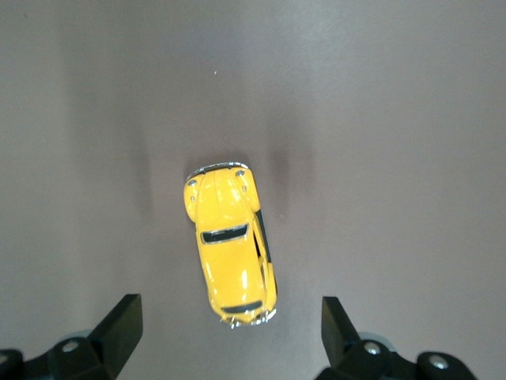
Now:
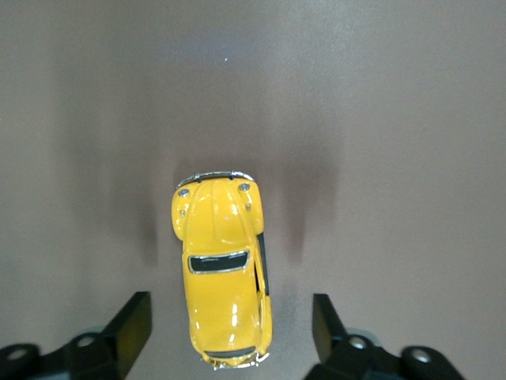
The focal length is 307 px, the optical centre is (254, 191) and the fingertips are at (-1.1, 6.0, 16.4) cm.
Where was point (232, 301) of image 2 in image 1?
[239, 265]
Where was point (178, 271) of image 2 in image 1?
[194, 246]
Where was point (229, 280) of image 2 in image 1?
[234, 247]
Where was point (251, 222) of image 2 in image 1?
[247, 200]
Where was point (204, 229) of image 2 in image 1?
[211, 210]
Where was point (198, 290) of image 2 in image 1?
[211, 258]
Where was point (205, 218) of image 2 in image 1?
[211, 202]
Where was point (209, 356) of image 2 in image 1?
[226, 313]
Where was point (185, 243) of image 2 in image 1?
[197, 223]
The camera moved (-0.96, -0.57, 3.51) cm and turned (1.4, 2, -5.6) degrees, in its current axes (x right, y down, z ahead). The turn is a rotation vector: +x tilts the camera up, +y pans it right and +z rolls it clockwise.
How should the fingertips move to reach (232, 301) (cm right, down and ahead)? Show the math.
In image 1: (239, 265)
Lens distortion: small
With the camera's turn undone = (239, 265) rotated by (-1.4, -2, 5.6) degrees = (221, 271)
Disparity in y = 271 - 301 = -30 px
Pixels from centre = 271 - 191 = 80 px
Depth = (focal length * move down - pixels from centre * move ahead) / disparity = (307 * (-0.57) - 80 * 3.51) / (-30) = (-174.99 - 280.8) / (-30) = -455.79 / (-30) = 15.2 cm
Right of the camera = (x - centre x) * depth / focal length = (232 - 254) * 15.2 / 307 = -1.1 cm
Down from the camera = (y - centre y) * depth / focal length = (301 - 191) * 15.2 / 307 = 5.4 cm
Offset = (right, down, depth) - fingertips = (-1.1, 5.4, 15.2) - (-1.1, 6.0, 16.4) = (0.0, -0.6, -1.2) cm
Between the fingers? yes
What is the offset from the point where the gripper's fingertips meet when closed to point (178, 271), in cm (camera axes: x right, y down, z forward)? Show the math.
In image 1: (194, 246)
Lens distortion: small, but the shift is too small to rely on once the turn is undone
Depth: about 17.7 cm
Right of the camera = (x - centre x) * depth / focal length = (178 - 254) * 17.7 / 307 = -4.4 cm
Down from the camera = (y - centre y) * depth / focal length = (271 - 191) * 17.7 / 307 = 4.6 cm
Offset = (right, down, depth) - fingertips = (-4.4, 4.6, 17.7) - (-1.1, 6.0, 16.4) = (-3.3, -1.4, 1.3) cm
Between the fingers? maybe
